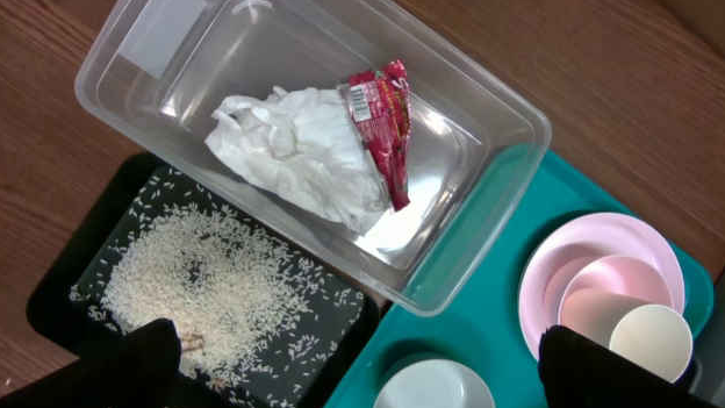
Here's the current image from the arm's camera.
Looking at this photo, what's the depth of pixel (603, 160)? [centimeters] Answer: About 41.1 centimeters.
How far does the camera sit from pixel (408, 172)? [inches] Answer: About 15.2 inches.
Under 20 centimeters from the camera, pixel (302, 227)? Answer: No.
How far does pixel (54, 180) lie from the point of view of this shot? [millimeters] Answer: About 357 millimeters.
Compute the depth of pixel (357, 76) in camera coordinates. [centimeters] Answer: About 35.1 centimeters.
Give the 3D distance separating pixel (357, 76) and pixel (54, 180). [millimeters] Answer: About 305 millimeters.
